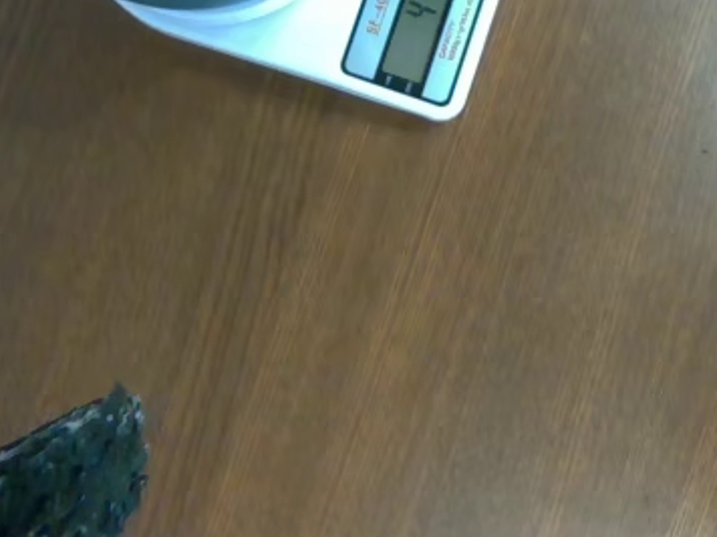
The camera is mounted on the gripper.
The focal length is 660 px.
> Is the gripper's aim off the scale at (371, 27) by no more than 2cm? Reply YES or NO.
NO
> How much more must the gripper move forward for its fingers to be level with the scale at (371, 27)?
25.6cm
